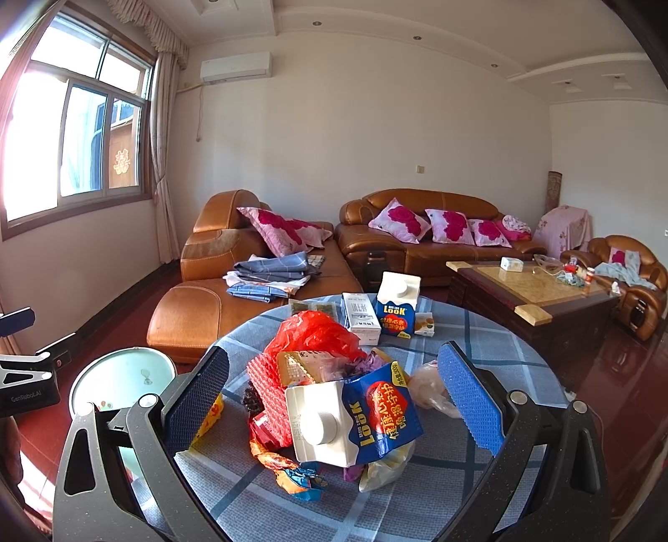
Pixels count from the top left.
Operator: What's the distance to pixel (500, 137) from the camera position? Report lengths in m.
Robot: 2.550
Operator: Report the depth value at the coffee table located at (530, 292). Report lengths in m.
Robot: 1.037
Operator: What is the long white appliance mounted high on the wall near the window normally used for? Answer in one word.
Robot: Cooling
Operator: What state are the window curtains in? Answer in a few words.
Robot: Drawn open
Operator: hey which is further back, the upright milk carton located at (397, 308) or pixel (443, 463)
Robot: upright milk carton located at (397, 308)
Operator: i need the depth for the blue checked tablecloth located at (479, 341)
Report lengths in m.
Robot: 0.413
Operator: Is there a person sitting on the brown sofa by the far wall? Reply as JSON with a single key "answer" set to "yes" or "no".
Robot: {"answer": "no"}
